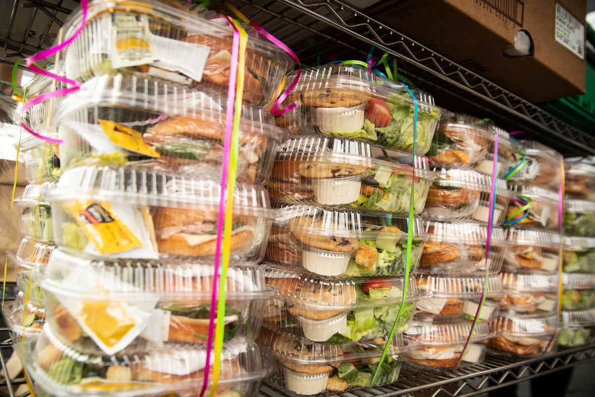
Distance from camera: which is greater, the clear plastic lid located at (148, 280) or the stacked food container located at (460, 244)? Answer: The stacked food container.
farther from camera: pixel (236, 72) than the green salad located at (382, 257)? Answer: No.
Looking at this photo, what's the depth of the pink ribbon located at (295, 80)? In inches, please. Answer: 24.2 in.
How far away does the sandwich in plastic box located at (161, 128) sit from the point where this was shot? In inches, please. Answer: 19.8 in.
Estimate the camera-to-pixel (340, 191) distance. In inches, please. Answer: 24.4 in.
